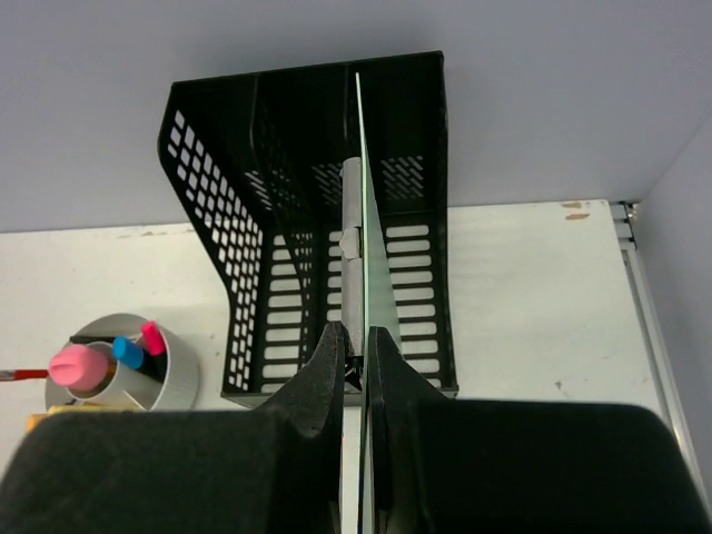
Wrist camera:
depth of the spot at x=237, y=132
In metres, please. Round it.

Approximately 0.46 m.

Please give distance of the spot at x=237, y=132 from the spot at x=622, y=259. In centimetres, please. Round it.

Roughly 50 cm in a straight line.

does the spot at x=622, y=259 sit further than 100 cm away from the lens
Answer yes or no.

no

